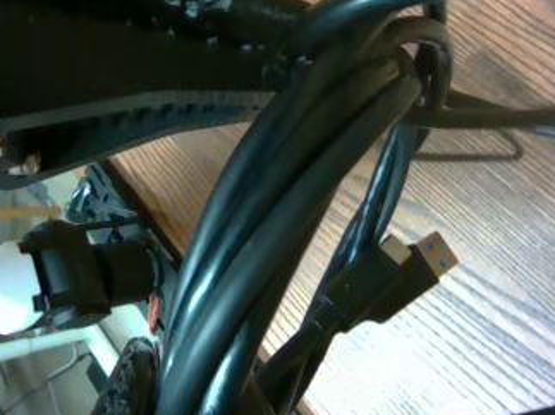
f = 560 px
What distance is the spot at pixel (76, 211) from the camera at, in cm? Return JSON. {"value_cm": 62}
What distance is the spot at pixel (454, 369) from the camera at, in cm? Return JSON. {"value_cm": 41}
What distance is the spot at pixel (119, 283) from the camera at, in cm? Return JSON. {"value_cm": 50}
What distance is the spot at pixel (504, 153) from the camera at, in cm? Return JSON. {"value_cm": 39}
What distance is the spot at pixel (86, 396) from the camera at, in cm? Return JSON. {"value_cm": 206}
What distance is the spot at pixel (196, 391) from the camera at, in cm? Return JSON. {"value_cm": 7}
